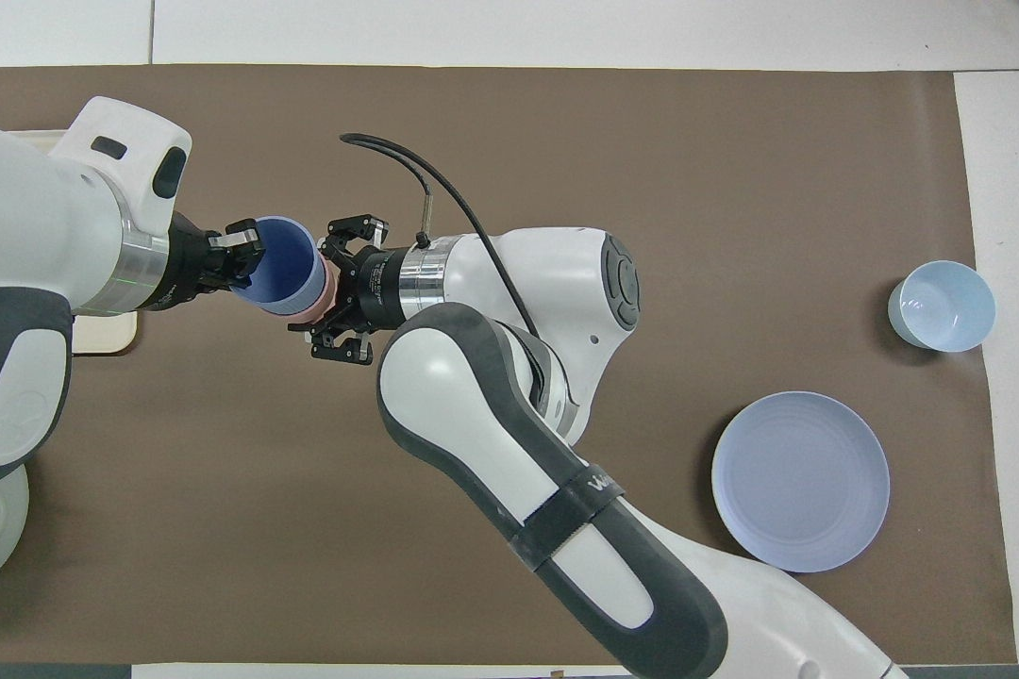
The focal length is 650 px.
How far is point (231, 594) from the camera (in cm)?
81.8
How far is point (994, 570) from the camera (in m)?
0.819
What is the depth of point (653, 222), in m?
0.878
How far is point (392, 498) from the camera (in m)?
0.836
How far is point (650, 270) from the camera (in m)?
0.871
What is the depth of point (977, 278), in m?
0.828
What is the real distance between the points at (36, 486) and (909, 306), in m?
1.163
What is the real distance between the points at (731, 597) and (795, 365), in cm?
63.7
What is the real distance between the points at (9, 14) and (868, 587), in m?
1.390
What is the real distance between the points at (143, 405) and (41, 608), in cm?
28.0
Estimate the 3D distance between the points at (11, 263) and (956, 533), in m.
1.065
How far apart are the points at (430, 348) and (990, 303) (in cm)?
84.2
